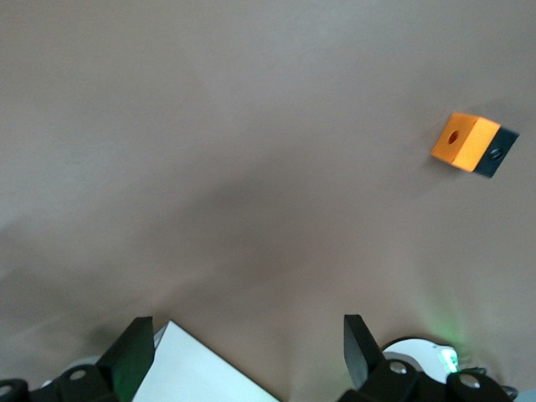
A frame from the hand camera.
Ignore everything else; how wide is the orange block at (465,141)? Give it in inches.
3.7 inches.

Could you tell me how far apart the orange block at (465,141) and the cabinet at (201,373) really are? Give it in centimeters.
60.2 centimeters.

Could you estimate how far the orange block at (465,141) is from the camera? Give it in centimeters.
45.4 centimeters.

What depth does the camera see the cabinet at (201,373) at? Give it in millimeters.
615 millimeters.

